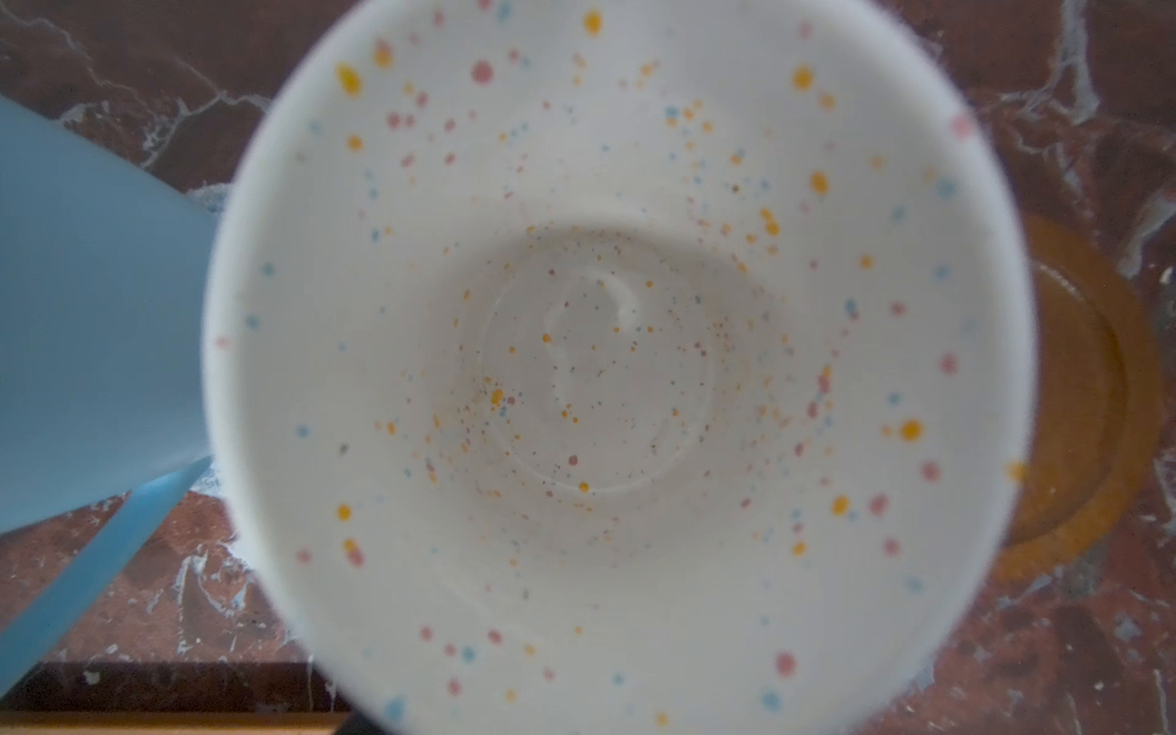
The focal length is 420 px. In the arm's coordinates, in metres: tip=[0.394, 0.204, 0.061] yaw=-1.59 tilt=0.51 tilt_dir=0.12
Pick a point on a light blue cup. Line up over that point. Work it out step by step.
Light blue cup: pixel (104, 238)
Spot straight below the gripper: (579, 529)
Error right in the image: about -0.082 m
Error up in the image: about 0.073 m
Image right, in the arm's axes = (cos(yaw), sin(yaw)) = (cos(-1.59), sin(-1.59)) = (-0.019, -1.000)
Image up, in the arm's axes = (-sin(yaw), cos(yaw)) = (1.000, -0.019)
Move = error right * image right + error up * image up = -0.082 * (-0.019, -1.000) + 0.073 * (1.000, -0.019) = (0.075, 0.081) m
Target = tip + move = (0.394, 0.204) + (0.075, 0.081) = (0.469, 0.285) m
Length of the move = sqrt(0.075^2 + 0.081^2) = 0.110 m
Already lined up (within 0.02 m)? 0.110 >= 0.02, so no
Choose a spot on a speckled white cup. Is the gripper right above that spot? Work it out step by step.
Speckled white cup: pixel (618, 325)
Spot straight below the gripper: (579, 529)
Error right in the image: about 0.014 m
Error up in the image: about 0.065 m
Image right, in the arm's axes = (cos(yaw), sin(yaw)) = (cos(-1.59), sin(-1.59)) = (-0.019, -1.000)
Image up, in the arm's axes = (-sin(yaw), cos(yaw)) = (1.000, -0.019)
Move = error right * image right + error up * image up = 0.014 * (-0.019, -1.000) + 0.065 * (1.000, -0.019) = (0.065, -0.015) m
Target = tip + move = (0.394, 0.204) + (0.065, -0.015) = (0.459, 0.189) m
Length of the move = sqrt(0.065^2 + (-0.015)^2) = 0.067 m
Lined up (within 0.02 m)? 0.067 >= 0.02, so no
